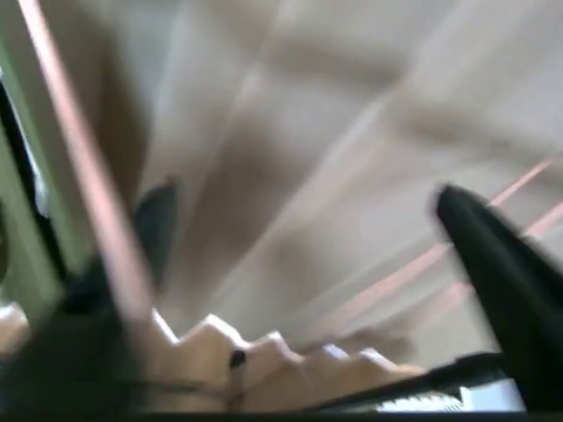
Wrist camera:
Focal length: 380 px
> Which of the spot at pixel <164, 352> and the spot at pixel <401, 95> is the camera farther from?
(A) the spot at pixel <164, 352> (B) the spot at pixel <401, 95>
A
> How far into the scene is the spot at pixel <441, 74>, counting from the camera?
(A) 86.4 centimetres (B) 173.4 centimetres (C) 348.0 centimetres (D) 43.0 centimetres
D
> distance from camera to the spot at pixel <253, 174>?
(A) 58.1 centimetres (B) 93.4 centimetres
A
